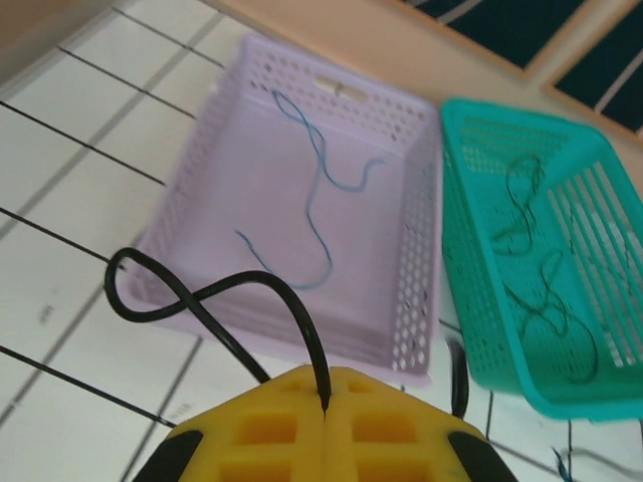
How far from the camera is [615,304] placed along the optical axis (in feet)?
1.58

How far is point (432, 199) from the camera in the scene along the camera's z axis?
0.42 m

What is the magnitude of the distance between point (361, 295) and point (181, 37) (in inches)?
16.26

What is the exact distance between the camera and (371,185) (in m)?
0.50

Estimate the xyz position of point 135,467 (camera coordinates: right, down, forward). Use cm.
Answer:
(-14.2, 17.3, 30.3)

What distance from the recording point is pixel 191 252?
0.39 m

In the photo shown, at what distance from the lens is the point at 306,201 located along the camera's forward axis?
460mm

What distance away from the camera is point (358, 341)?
401mm

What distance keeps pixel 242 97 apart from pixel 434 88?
0.29 meters

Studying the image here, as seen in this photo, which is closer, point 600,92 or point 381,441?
point 381,441

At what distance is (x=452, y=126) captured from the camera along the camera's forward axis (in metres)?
0.44

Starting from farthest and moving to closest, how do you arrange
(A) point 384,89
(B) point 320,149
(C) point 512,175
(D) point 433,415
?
(C) point 512,175 > (B) point 320,149 > (A) point 384,89 > (D) point 433,415

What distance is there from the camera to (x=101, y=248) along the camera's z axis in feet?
1.21

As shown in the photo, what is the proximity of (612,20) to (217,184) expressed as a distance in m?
0.49

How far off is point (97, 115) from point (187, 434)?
463 mm

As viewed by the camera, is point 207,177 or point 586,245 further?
point 586,245

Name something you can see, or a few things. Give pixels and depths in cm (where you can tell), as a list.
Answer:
- blue strand (310, 191)
- lavender basket (413, 301): 39.0 cm
- black cable (191, 299)

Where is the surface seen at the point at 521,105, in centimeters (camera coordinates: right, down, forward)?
(29.1, -19.8, 56.7)
